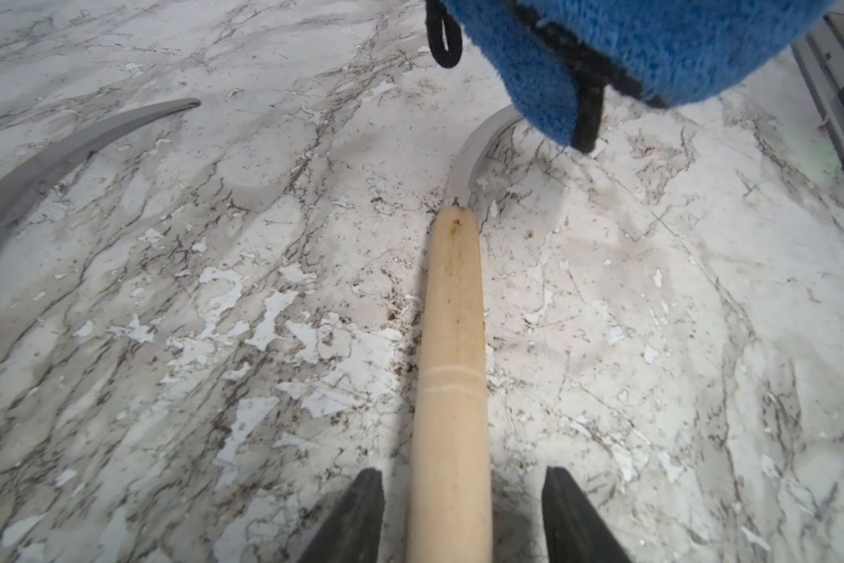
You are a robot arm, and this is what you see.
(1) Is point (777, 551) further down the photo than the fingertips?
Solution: Yes.
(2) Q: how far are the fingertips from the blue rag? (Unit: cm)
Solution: Roughly 11.8 centimetres.
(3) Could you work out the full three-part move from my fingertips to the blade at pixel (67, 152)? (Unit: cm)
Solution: Left 21.5 centimetres; up 6.6 centimetres; forward 13.9 centimetres.
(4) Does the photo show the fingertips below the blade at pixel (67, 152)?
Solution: Yes.
